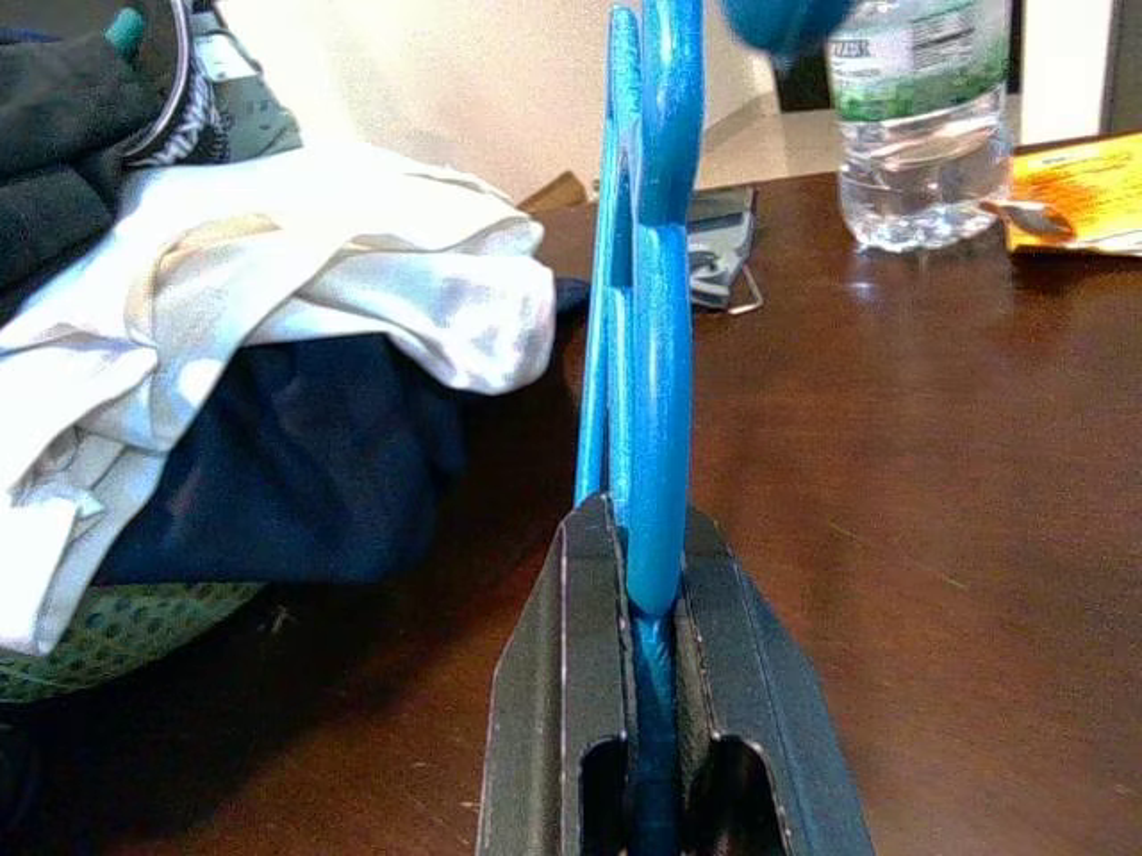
I'm curious how wide the dark cloth at pixel column 311, row 471 is. Give it in inches.
4.0 inches
Measure the dark cloth at pixel column 311, row 471 to the fabric at pixel column 298, row 245, straight line. Give it in inches.
3.0 inches
